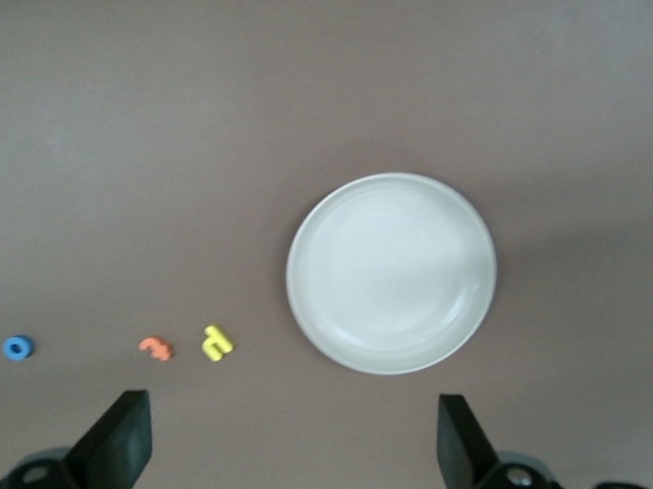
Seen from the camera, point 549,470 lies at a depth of 0.53 m.
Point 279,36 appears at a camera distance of 0.44 m.
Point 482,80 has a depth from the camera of 0.45 m.
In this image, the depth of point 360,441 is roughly 0.53 m.
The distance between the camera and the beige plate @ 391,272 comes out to 0.49 m.
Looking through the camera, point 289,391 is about 0.52 m away.
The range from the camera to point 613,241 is 0.48 m.
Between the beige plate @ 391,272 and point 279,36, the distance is 0.25 m.
